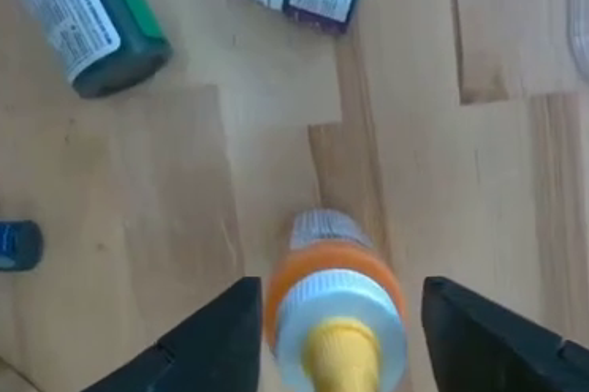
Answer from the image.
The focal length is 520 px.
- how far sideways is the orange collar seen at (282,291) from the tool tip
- 1.5cm left
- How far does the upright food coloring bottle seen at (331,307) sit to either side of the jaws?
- 0.6cm left
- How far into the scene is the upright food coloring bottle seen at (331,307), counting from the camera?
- ~9.5cm
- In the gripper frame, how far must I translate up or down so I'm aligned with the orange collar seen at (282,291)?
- 0.4cm up
